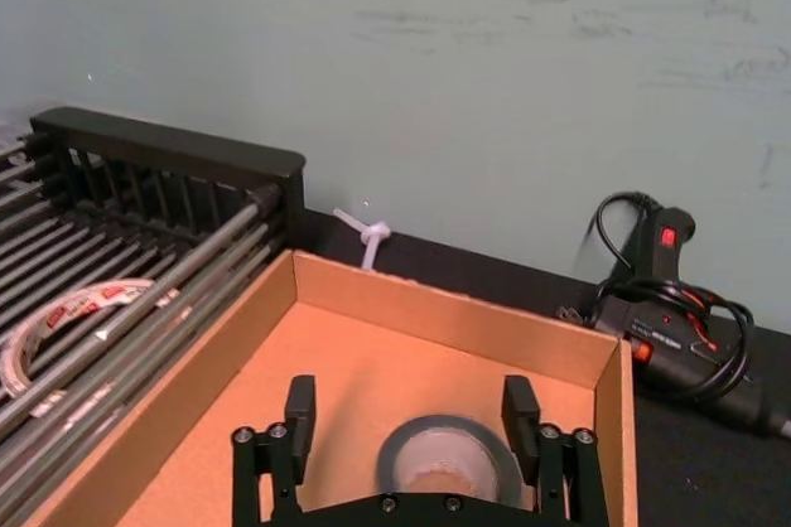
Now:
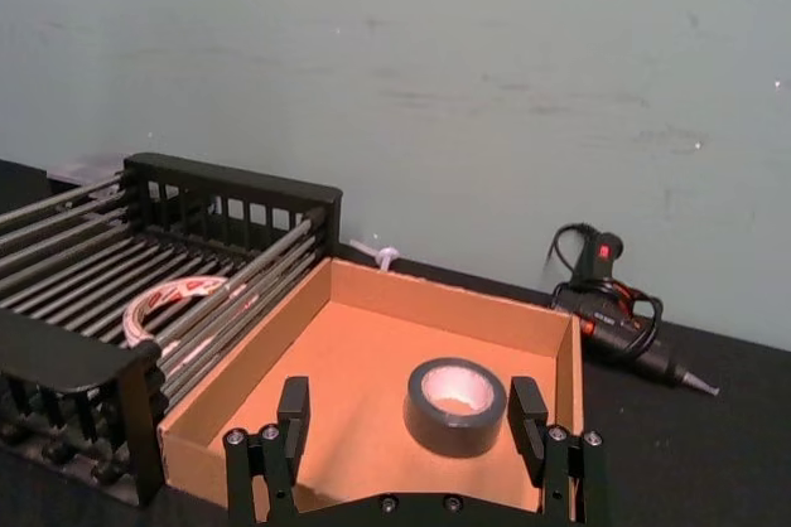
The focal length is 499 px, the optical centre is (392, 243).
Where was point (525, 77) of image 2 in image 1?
out of view
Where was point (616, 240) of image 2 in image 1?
[685, 218]
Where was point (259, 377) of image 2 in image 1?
[182, 434]
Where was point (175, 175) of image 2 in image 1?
[97, 140]
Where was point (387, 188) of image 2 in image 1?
[376, 145]
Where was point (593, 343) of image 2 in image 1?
[650, 373]
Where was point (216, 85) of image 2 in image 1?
[152, 11]
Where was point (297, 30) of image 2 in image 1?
out of view
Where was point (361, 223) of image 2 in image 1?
[344, 187]
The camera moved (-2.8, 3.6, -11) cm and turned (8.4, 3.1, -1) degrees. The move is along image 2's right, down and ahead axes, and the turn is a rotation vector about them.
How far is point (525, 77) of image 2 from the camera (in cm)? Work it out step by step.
Same point in image 1: out of view, so can't triangulate
Estimated depth ≈ 41.0 cm
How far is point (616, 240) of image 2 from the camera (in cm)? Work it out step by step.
Same point in image 1: (685, 218)
Lens distortion: small
Without the rotation = (685, 218) rotated by (-8.4, -3.1, 1) degrees = (651, 296)
Parallax in y = 296 - 240 = 56 px
Pixels from centre = 296 - 243 = 53 px
Depth = (focal length * move down - pixels from centre * move ahead) / parallax = (499 * 3.6 - 53 * (-11)) / 56 = (1796.4 - (-583)) / 56 = 2379.4 / 56 = 42.5 cm
